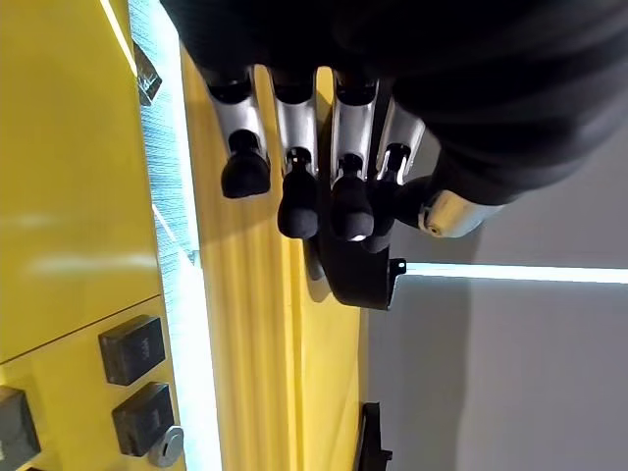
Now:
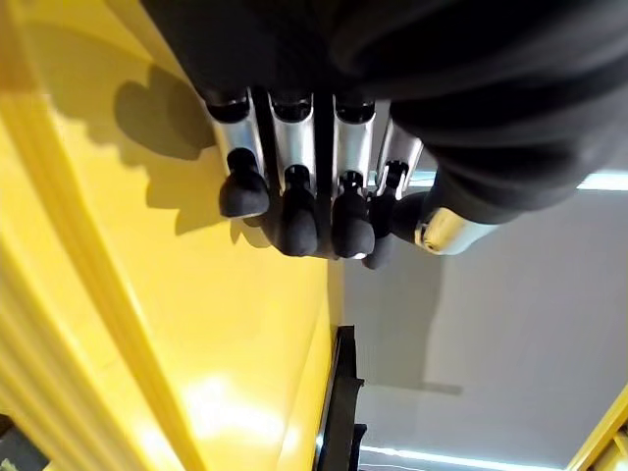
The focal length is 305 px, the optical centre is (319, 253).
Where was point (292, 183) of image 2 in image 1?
moved
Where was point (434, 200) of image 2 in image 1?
on the gripper
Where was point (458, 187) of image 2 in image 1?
on the gripper
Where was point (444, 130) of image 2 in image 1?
on the gripper
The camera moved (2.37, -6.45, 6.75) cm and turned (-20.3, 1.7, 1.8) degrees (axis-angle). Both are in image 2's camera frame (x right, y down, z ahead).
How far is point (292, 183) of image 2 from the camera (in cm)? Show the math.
In image 1: it moved, so can't triangulate
Depth by eye ≈ 11.3 cm
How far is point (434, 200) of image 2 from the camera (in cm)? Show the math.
In image 1: it moves with the camera, so can't triangulate
Depth by eye ≈ 9.5 cm
